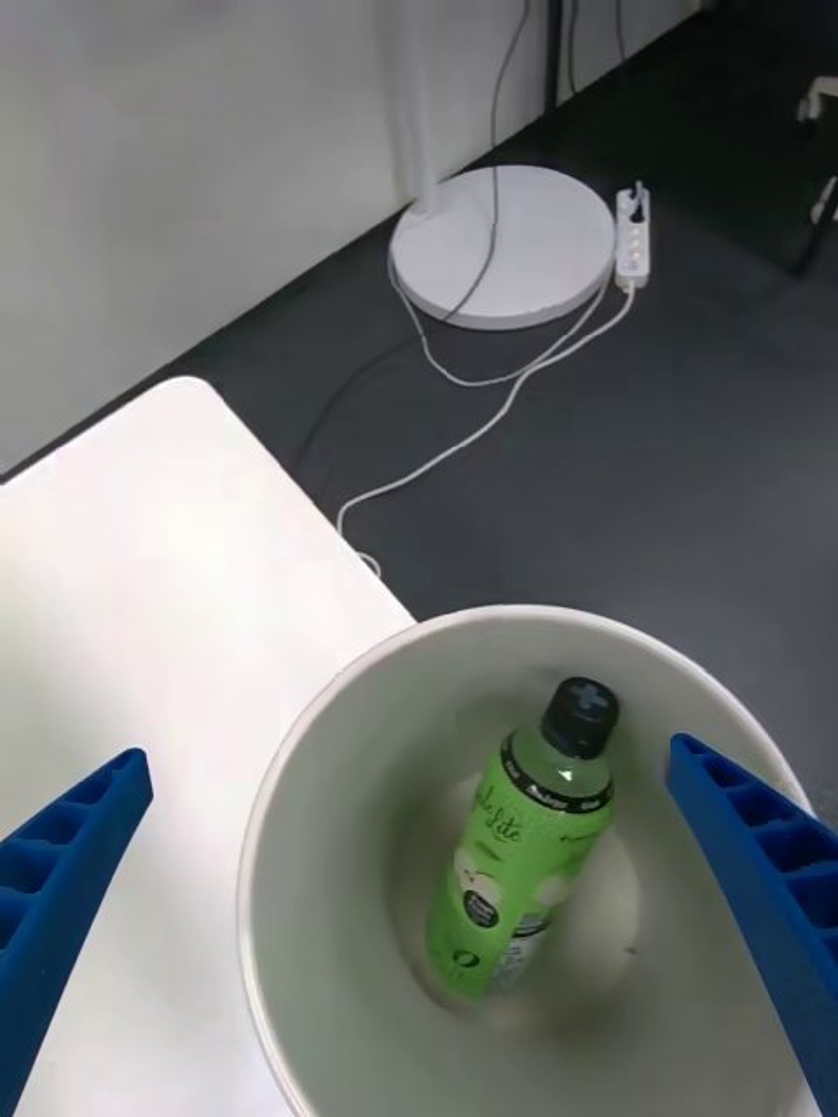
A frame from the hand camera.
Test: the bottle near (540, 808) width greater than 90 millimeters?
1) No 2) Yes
1) No
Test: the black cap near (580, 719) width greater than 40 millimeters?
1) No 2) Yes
1) No
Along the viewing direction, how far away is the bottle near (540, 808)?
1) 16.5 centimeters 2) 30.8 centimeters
2) 30.8 centimeters
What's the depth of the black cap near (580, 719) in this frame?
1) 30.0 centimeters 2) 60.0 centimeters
1) 30.0 centimeters
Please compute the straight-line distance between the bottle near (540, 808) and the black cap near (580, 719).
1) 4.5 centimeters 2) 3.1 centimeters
1) 4.5 centimeters
